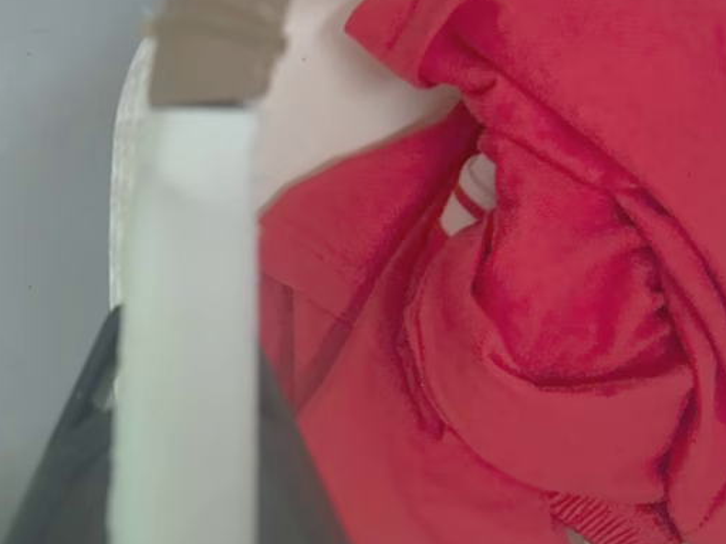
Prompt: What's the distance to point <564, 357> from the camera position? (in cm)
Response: 22.5 cm

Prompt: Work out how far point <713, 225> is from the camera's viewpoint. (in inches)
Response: 8.7 in

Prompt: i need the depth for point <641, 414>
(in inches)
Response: 8.9 in

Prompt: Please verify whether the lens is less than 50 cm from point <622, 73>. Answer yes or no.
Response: yes

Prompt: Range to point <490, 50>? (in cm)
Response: 21.0 cm

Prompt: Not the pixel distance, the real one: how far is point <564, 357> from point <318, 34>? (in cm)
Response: 12.9 cm

